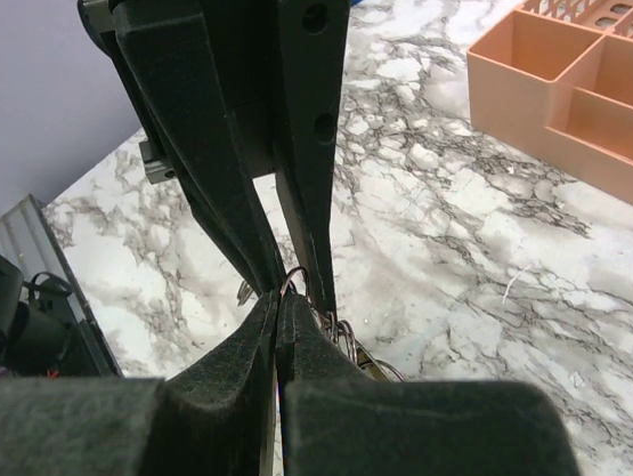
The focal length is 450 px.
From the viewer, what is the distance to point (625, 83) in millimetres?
364

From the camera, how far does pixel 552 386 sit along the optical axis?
312mm

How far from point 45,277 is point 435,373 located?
46.7 cm

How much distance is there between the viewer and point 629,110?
342 mm

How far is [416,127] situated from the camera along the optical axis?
1.580 ft

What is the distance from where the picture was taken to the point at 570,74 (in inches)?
13.84

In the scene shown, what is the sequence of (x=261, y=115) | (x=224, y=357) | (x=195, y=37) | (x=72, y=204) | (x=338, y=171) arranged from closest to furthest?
(x=224, y=357) → (x=195, y=37) → (x=261, y=115) → (x=338, y=171) → (x=72, y=204)

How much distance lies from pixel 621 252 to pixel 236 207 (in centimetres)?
32.9

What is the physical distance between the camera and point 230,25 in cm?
12.4

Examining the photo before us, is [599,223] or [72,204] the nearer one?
[599,223]

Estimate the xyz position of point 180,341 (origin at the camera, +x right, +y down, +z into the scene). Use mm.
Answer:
(-132, 100, 428)

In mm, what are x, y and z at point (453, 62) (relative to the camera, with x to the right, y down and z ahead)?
(156, -200, 518)

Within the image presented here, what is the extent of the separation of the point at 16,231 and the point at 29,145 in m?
0.122

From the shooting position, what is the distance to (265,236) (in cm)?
15.0

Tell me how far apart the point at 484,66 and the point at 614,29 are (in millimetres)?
94

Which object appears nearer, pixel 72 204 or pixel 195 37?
pixel 195 37

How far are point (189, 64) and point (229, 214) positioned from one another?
0.155 ft

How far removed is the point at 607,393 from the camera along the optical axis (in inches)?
11.81

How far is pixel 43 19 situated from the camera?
0.548 metres

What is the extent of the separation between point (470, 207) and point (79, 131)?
1.819 feet

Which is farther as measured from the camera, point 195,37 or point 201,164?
point 201,164

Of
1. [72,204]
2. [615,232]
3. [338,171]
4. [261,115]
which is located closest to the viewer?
[261,115]

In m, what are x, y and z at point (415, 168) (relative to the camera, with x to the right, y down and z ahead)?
(0.099, -0.069, 0.453)
